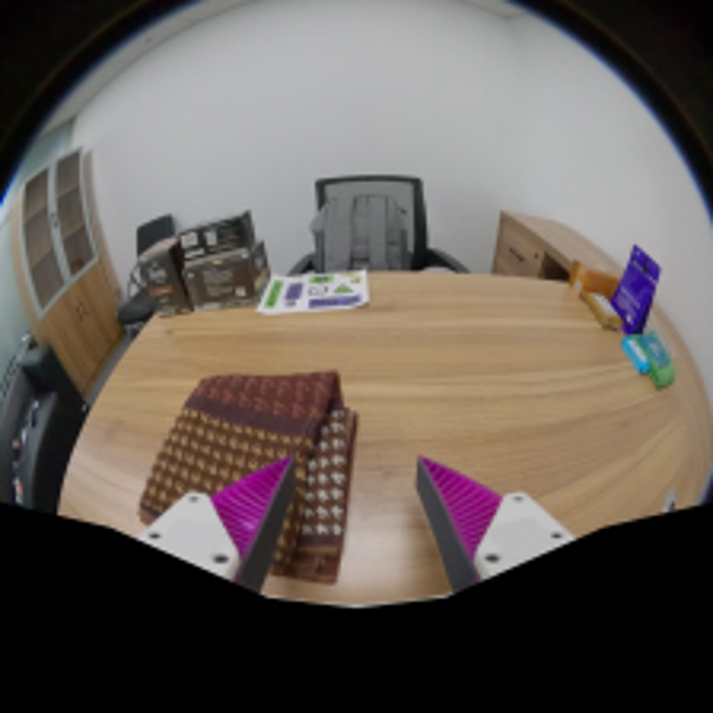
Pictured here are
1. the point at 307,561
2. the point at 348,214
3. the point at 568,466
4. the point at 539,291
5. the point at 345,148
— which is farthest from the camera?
the point at 345,148

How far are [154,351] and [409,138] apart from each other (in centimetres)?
150.1

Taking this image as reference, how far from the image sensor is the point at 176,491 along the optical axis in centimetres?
17.8

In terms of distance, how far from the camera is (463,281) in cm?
51.7

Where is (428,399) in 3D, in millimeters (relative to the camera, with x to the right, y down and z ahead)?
(81, 50, 308)

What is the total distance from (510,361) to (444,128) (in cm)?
144.9

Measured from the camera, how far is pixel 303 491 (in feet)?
0.673

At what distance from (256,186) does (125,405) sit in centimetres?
144.4

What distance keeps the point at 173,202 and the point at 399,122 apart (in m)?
1.430

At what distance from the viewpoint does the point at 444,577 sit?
16.5 cm

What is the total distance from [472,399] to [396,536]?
179 mm

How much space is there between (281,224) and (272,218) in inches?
2.79

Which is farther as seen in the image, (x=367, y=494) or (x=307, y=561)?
(x=367, y=494)

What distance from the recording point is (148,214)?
1283 mm

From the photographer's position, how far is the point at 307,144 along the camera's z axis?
45.21 inches

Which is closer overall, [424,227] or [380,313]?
[380,313]

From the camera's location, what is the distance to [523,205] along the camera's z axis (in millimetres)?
1310

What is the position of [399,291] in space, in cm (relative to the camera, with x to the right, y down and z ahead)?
(7.6, -11.5, 48.8)

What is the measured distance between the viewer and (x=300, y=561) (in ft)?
0.554

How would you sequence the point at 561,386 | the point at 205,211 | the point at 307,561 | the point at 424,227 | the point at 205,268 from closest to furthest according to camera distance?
1. the point at 307,561
2. the point at 561,386
3. the point at 205,268
4. the point at 424,227
5. the point at 205,211

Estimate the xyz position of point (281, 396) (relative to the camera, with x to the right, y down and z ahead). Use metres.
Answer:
(-0.068, 0.037, 0.245)

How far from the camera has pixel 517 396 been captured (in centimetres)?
30.2

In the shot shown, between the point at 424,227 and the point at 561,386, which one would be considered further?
the point at 424,227
